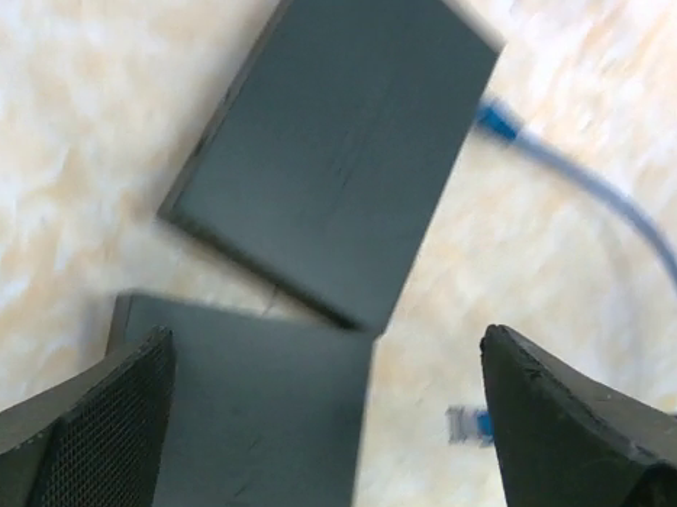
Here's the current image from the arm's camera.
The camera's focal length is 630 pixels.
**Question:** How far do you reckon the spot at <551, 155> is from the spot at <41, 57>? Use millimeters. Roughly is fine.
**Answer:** The actual distance between the spot at <551, 155> and the spot at <41, 57> is close to 265 millimetres.

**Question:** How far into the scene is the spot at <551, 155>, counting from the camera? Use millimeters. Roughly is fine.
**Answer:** The z-distance from the camera to the spot at <551, 155> is 357 millimetres.

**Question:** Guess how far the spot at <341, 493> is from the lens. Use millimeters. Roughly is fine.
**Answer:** The distance between the lens and the spot at <341, 493> is 240 millimetres.

